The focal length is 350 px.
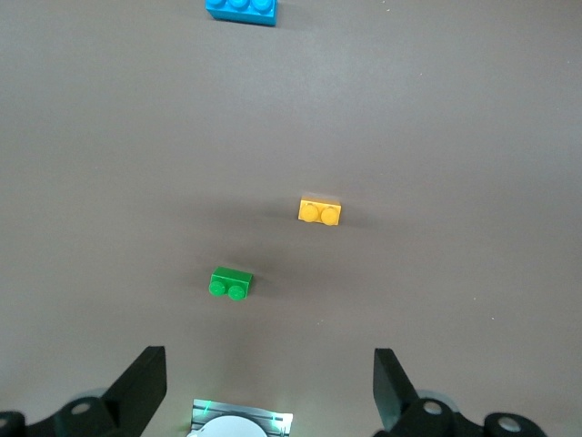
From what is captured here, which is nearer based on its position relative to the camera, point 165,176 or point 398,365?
point 398,365

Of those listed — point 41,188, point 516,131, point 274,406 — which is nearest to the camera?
point 516,131

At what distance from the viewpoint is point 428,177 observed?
0.564m

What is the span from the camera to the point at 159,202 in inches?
23.32

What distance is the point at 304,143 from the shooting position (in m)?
0.556

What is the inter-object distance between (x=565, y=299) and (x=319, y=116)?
0.533 metres

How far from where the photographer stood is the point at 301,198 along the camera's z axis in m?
0.580

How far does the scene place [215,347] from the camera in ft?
2.186

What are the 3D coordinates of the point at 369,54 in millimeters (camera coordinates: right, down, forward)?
(112, -248, 517)

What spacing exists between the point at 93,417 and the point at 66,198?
603 mm

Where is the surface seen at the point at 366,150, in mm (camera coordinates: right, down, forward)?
(114, -113, 556)

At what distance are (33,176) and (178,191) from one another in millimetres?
248

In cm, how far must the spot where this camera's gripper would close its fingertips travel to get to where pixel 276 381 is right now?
57.4

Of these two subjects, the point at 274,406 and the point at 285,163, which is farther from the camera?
the point at 274,406

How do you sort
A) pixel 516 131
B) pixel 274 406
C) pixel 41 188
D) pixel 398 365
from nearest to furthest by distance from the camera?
pixel 398 365, pixel 516 131, pixel 41 188, pixel 274 406

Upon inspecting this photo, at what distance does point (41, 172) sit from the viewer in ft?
1.918

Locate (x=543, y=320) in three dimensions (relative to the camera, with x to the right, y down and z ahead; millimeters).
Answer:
(447, 176, 625)

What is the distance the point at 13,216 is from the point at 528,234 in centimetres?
88.1

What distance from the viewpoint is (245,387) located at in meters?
0.689

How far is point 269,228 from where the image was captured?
598 millimetres

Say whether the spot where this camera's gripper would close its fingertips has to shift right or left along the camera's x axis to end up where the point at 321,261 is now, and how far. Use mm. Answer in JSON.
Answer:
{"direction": "right", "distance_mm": 58}

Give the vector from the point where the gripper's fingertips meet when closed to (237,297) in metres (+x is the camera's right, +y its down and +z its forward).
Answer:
(-0.082, 0.061, 0.416)

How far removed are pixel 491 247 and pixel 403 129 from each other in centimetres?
25.2

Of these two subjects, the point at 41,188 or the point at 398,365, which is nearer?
the point at 398,365

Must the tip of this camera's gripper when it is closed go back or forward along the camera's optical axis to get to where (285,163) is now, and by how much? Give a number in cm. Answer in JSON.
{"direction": "forward", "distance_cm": 40.2}

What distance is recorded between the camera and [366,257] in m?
0.605

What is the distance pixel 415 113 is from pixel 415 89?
0.034 m
